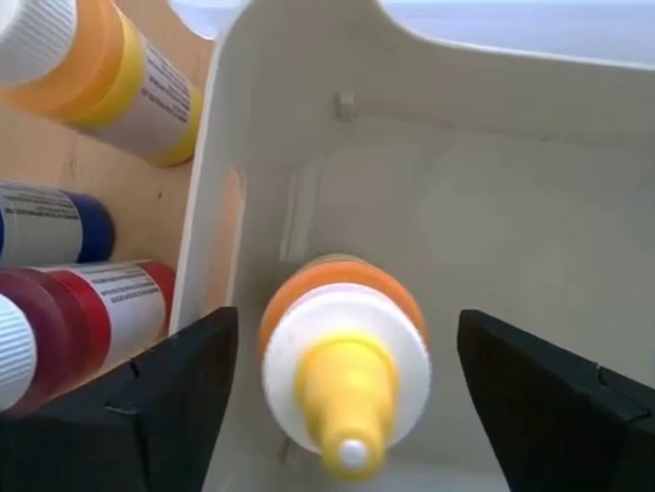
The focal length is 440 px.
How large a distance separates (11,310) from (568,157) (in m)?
0.179

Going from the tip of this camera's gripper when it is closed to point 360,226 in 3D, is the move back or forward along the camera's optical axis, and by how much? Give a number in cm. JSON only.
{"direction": "forward", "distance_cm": 6.0}

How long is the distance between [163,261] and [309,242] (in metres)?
0.059

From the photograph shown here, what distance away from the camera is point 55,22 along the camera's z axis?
8.3cm

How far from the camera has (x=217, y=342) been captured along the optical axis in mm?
88

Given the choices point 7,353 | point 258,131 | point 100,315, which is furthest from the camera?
point 258,131

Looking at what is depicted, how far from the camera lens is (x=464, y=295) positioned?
16.9 cm

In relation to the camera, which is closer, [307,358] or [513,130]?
[307,358]

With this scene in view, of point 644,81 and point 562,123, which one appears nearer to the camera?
point 644,81

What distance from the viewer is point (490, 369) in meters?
0.091

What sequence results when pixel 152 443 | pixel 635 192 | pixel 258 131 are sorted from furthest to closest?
pixel 635 192 → pixel 258 131 → pixel 152 443

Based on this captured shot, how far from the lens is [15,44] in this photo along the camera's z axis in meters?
0.079

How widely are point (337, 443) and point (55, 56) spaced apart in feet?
0.297

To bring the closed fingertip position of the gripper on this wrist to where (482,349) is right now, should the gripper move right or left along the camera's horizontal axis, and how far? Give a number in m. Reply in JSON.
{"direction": "right", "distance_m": 0.028}

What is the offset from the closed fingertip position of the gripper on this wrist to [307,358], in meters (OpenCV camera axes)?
(-0.008, -0.001, -0.035)

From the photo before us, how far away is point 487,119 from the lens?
0.156 metres

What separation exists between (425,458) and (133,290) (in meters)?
0.123

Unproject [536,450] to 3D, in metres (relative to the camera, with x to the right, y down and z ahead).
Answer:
(0.036, 0.035, 0.077)

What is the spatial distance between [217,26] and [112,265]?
102mm

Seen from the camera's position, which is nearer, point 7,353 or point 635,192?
point 7,353

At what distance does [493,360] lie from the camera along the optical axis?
91 mm

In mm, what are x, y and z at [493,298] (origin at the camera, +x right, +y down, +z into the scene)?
(62, 20, 169)

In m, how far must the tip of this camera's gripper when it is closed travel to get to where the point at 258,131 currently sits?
0.072

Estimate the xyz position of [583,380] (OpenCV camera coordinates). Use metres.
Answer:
(0.040, 0.021, 0.071)

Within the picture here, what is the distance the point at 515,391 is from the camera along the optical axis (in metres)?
0.083

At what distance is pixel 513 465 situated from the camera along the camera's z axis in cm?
8.4

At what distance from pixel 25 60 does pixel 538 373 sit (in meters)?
0.111
